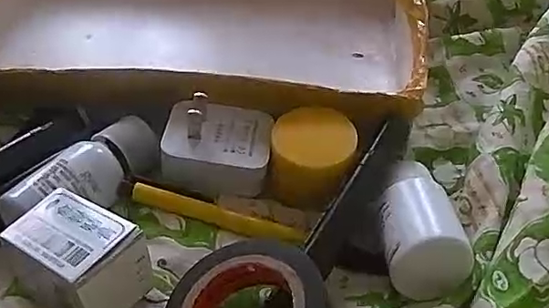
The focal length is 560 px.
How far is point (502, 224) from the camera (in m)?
0.222
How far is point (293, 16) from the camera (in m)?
0.368
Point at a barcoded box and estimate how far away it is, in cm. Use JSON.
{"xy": [79, 255], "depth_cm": 19.0}
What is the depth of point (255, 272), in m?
0.208
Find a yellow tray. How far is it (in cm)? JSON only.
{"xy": [166, 79], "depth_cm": 26.7}
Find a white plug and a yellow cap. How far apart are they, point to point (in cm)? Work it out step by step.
White plug: pixel (218, 148), depth ≈ 25.3 cm
Yellow cap: pixel (314, 150), depth ≈ 24.3 cm
Difference in the image plane ≈ 4.2 cm
Depth difference = 25.3 - 24.3 = 1.0 cm
Total distance = √(difference in the image plane² + depth difference²) = √(4.2² + 1.0²) = 4.3 cm
